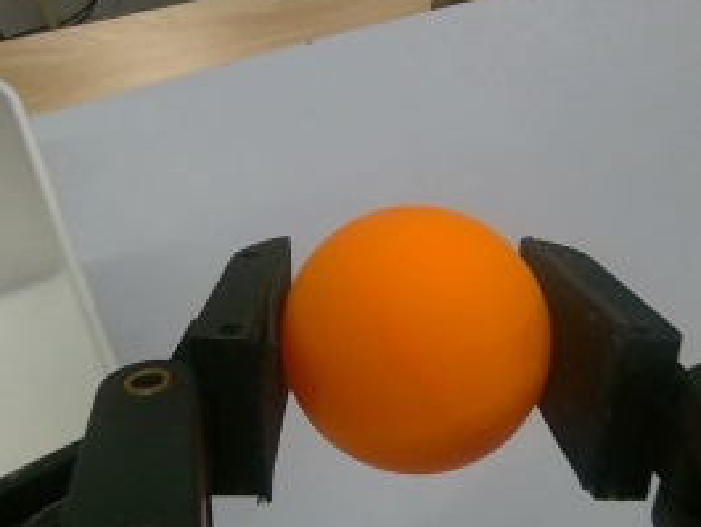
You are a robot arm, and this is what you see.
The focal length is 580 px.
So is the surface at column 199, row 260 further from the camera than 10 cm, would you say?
Yes
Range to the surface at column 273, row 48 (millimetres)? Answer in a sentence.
The camera is separated from the surface at column 273, row 48 by 405 mm.
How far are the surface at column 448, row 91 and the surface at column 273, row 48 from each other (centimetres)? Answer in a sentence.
Between the surface at column 448, row 91 and the surface at column 273, row 48, the distance is 12.9 cm.
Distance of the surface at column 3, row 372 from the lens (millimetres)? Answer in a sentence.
The distance from the camera to the surface at column 3, row 372 is 223 mm.
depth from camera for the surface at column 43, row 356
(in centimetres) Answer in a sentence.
The surface at column 43, row 356 appears at a camera distance of 22.9 cm.
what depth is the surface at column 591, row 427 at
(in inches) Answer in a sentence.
The surface at column 591, row 427 appears at a camera distance of 3.1 in.
